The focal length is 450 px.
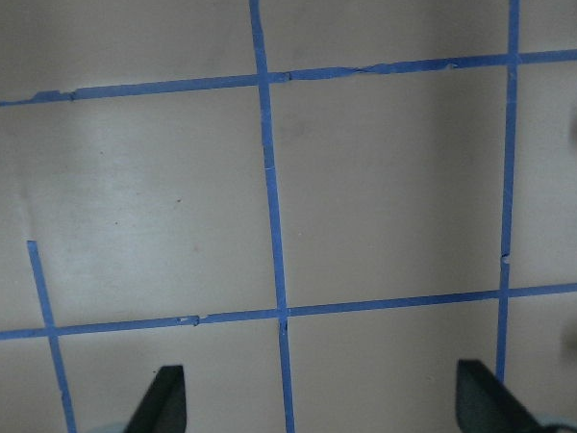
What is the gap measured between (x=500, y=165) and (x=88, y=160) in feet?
1.34

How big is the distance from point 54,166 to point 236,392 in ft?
1.00

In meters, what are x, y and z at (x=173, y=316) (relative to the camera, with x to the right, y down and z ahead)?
(-0.122, 0.106, 0.476)

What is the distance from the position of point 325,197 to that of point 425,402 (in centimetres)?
26.8

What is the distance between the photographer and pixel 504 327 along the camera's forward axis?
49.4 cm

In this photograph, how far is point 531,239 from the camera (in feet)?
1.54

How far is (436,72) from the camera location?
0.43 metres

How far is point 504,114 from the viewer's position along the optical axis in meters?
0.44

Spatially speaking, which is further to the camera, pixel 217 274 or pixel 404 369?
pixel 404 369

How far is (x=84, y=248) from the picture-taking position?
1.492 ft

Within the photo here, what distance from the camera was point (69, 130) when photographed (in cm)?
42.6

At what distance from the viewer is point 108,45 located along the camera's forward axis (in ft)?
1.34

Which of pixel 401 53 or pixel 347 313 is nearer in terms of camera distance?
pixel 401 53

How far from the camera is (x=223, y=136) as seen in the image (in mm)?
433

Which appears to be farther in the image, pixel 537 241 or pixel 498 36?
pixel 537 241

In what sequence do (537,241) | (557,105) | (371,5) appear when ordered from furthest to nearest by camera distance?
(537,241) → (557,105) → (371,5)

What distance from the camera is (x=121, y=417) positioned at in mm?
504

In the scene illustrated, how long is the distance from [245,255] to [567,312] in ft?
1.17

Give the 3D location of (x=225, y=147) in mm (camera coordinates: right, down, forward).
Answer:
(-62, -67, 436)

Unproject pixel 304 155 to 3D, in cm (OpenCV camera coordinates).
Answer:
(1.6, -6.0, 44.1)

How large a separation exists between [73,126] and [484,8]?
15.84 inches

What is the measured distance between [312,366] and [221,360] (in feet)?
0.33

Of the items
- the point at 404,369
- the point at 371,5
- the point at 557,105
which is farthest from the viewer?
the point at 404,369
